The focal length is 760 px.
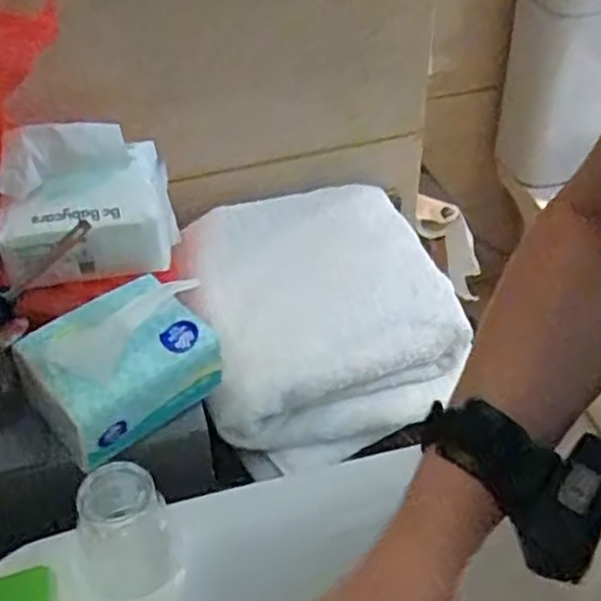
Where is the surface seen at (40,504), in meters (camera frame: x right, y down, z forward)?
(-0.194, 0.152, 0.576)

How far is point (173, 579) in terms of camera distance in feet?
1.74

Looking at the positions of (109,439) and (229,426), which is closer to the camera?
(109,439)

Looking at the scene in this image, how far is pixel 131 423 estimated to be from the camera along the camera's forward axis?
0.55 meters

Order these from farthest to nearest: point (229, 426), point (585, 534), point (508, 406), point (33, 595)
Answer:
point (229, 426), point (33, 595), point (508, 406), point (585, 534)

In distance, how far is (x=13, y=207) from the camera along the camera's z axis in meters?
0.57

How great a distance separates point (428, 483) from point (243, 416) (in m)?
0.26

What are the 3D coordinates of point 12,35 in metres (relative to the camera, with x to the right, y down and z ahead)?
(-0.211, -0.194, 0.540)

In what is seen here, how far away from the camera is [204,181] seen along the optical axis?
753mm

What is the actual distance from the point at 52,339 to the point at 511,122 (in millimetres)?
1021

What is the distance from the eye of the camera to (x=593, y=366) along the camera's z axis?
1.399 ft

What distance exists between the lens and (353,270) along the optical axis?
0.73 meters

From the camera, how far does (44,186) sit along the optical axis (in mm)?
578

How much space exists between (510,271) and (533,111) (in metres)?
0.93

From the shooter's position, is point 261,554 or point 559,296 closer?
point 559,296

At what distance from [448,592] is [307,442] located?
314mm

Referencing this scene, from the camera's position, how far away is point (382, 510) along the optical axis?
574 mm

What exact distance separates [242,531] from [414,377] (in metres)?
0.22

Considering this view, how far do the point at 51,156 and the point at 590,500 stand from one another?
0.43m

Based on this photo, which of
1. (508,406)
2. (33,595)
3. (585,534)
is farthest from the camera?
(33,595)

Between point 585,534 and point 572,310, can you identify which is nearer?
point 585,534

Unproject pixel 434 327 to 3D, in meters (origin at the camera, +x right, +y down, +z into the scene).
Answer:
(0.122, 0.024, 0.692)

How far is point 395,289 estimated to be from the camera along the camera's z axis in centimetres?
72.1
